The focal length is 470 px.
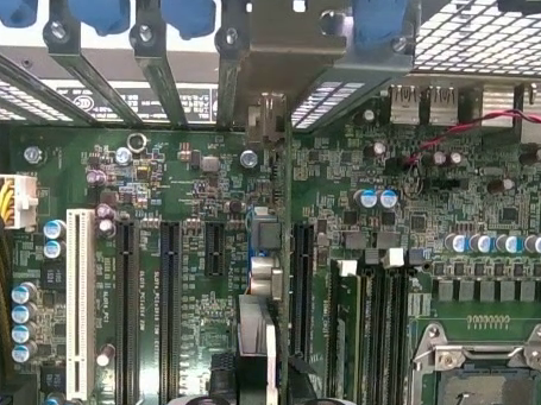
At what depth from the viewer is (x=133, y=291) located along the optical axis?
0.214 metres

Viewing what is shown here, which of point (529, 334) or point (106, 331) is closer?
point (106, 331)

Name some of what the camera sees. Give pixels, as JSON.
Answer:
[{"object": "gpu", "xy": [259, 331]}]

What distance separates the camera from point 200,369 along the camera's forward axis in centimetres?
21.9

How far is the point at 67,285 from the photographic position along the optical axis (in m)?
0.201

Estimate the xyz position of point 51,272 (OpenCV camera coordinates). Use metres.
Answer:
(-0.101, 0.032, 0.208)

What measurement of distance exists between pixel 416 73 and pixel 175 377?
17.2 centimetres

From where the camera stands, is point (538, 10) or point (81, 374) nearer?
point (538, 10)

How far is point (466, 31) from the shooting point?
5.91 inches

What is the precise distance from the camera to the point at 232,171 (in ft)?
0.728

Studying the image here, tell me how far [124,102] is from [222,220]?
7.5 cm

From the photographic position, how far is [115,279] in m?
0.213

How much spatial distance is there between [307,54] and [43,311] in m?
0.172

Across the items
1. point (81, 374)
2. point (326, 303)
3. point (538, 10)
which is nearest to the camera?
point (538, 10)

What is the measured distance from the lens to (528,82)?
20.5 centimetres

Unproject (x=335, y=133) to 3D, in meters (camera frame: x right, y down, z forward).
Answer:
(0.031, -0.033, 0.227)

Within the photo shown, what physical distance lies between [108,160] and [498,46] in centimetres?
16.3

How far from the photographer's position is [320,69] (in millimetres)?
114
